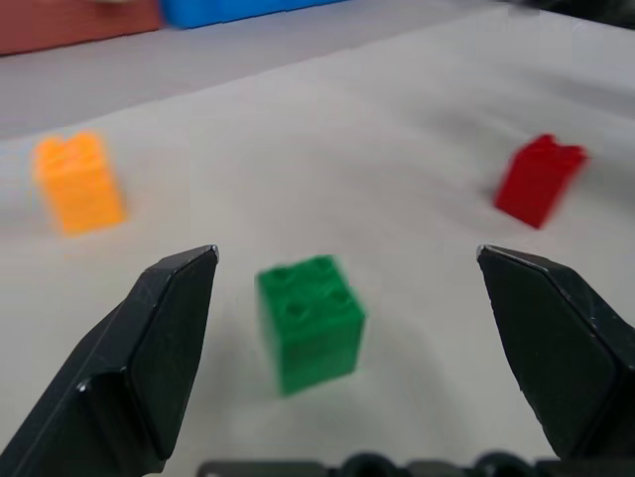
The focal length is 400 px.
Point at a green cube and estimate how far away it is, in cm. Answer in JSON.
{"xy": [309, 319], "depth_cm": 12.6}
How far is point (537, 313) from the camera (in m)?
0.079
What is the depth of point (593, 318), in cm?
6.6
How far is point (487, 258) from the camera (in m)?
0.101
